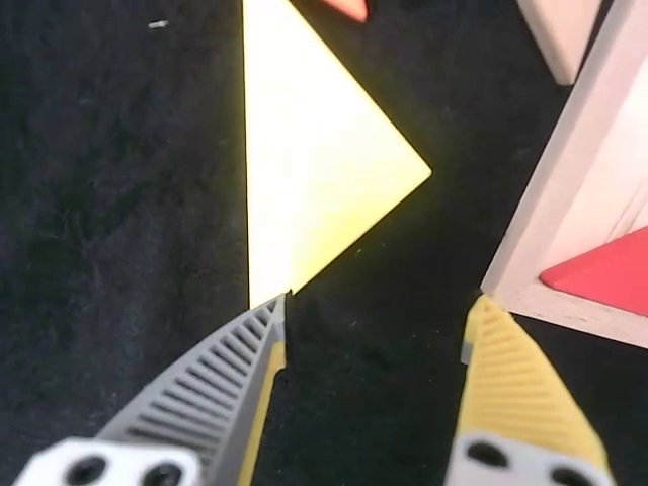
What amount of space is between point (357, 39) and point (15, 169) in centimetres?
9.7

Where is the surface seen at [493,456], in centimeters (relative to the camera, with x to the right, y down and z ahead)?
(2.9, 3.5, 7.4)

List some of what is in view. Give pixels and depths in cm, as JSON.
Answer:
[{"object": "yellow triangle", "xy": [314, 162], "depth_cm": 11.9}]

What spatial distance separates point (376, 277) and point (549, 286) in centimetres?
4.9

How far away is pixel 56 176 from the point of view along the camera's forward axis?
12.5 cm

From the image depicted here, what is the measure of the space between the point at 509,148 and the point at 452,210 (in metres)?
0.02

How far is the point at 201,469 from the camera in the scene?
72 millimetres

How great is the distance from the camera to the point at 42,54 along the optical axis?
0.376ft

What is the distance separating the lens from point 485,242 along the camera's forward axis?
0.14 m

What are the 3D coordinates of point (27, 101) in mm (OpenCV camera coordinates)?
(-73, -35, 118)

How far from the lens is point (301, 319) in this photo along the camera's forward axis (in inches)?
5.64

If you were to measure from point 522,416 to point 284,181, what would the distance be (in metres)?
0.08

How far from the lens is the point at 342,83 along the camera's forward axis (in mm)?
115

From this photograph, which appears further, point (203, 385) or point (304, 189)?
point (304, 189)

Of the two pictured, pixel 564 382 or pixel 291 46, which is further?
pixel 564 382

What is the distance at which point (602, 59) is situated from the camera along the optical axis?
0.365 ft

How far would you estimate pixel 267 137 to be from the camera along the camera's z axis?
0.391ft

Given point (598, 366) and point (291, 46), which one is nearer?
point (291, 46)
